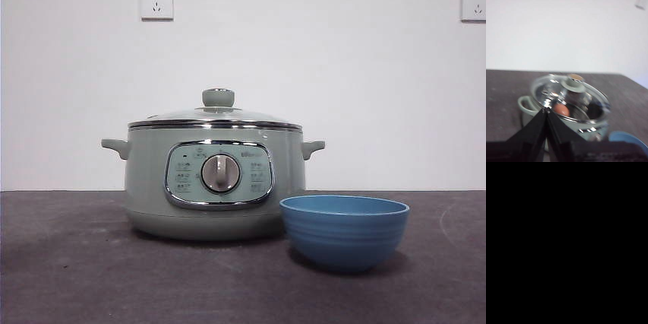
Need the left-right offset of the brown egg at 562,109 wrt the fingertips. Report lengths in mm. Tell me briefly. Should be 49 millimetres right.
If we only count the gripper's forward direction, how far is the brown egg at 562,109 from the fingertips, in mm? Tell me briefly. Approx. 285 millimetres.
